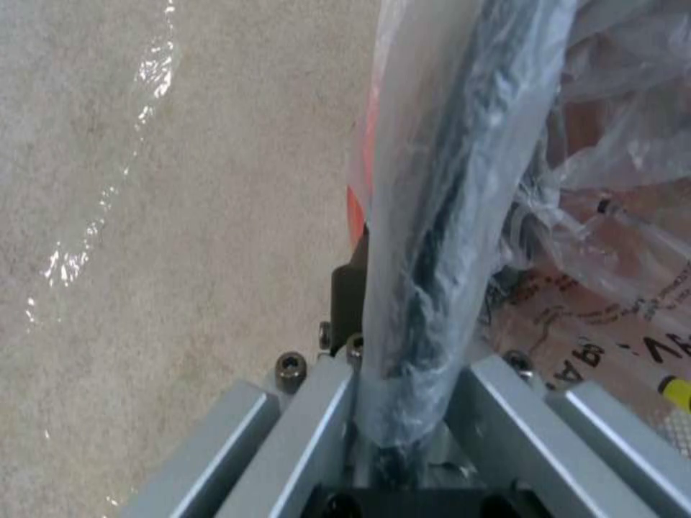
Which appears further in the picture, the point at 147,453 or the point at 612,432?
the point at 147,453

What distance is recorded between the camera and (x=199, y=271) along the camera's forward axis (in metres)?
0.44

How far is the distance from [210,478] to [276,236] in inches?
15.72

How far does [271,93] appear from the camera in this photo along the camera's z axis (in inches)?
17.74

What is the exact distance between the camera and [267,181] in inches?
17.76

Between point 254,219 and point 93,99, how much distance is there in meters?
0.22

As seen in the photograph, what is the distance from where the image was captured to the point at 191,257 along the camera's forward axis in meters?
0.44

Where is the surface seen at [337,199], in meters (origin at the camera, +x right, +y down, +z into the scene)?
(-0.008, -0.059, 0.475)

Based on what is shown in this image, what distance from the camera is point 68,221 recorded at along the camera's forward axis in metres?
0.42

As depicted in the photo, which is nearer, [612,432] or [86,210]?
[612,432]

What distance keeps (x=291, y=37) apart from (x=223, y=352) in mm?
319

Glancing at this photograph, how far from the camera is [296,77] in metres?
0.46

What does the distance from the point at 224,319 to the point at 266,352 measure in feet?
0.21

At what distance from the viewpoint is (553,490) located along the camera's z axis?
0.209ft

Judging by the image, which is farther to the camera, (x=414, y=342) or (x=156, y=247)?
(x=156, y=247)

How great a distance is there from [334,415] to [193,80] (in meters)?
0.45

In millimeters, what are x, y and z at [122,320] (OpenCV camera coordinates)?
(-271, 58, 427)

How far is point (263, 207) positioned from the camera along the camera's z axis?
45.1cm

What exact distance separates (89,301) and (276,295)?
0.736 feet

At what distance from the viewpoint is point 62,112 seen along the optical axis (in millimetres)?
419

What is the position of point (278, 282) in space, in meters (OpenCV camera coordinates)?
(-0.084, 0.024, 0.458)
